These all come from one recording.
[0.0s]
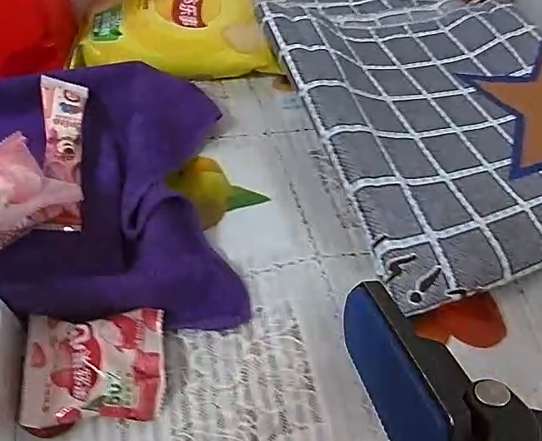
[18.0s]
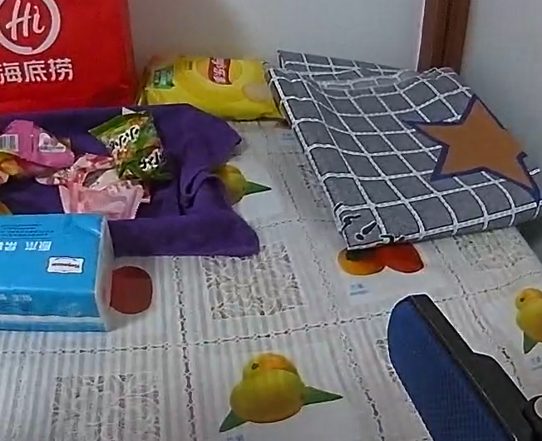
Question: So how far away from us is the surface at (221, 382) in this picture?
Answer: 362 millimeters

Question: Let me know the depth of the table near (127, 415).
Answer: 331 millimeters

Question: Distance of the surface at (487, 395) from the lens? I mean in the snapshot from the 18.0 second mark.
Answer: 82 millimeters

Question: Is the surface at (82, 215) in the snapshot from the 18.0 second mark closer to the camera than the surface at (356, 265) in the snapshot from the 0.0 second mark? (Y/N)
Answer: N

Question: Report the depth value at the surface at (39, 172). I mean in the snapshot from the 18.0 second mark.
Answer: 495 millimeters

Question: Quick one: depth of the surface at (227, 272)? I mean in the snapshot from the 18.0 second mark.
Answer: 445 millimeters

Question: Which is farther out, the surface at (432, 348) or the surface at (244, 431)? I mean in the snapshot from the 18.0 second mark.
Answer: the surface at (244, 431)

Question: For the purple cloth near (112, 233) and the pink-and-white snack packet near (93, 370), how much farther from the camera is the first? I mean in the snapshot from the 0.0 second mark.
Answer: 72 millimeters

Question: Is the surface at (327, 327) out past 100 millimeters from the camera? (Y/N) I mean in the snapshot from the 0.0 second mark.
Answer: Y

